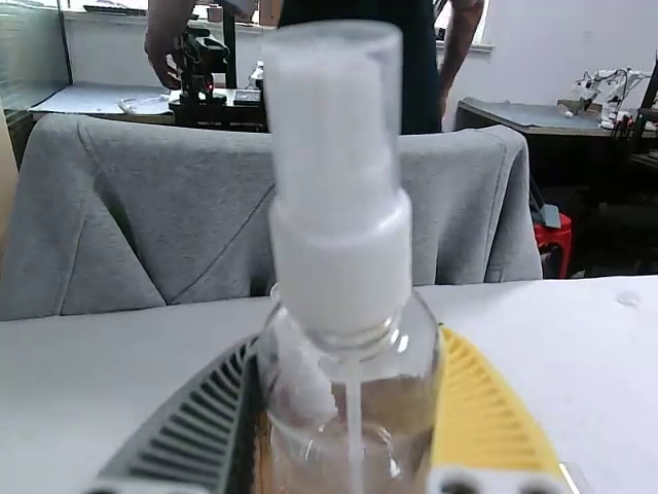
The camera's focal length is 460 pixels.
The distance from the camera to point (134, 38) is 181.1 centimeters.
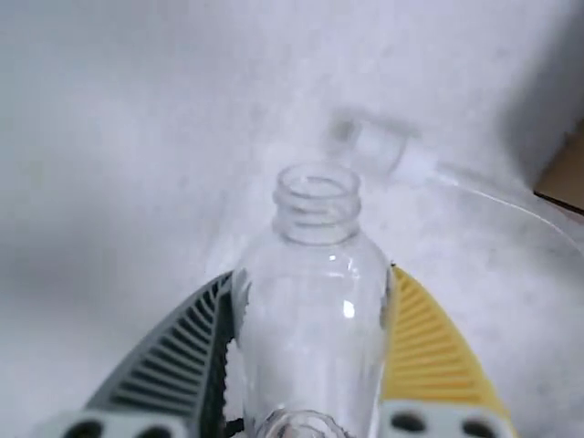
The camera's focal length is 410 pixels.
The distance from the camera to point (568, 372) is 24.9 centimeters.
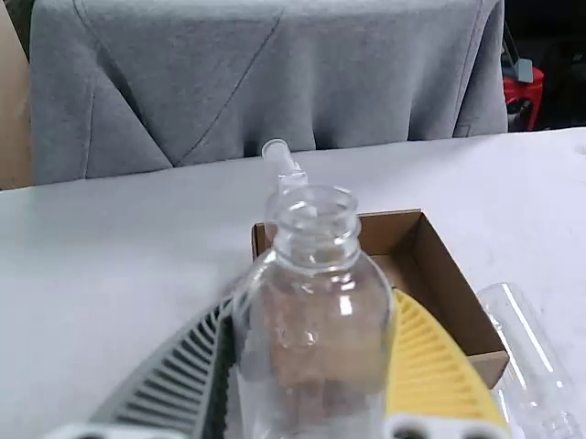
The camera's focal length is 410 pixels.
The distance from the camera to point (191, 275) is 37.0 centimeters.
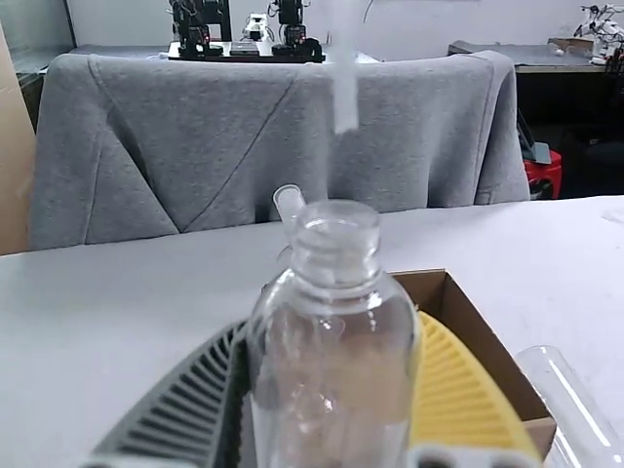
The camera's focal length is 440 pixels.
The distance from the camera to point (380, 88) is 47.6 centimeters.
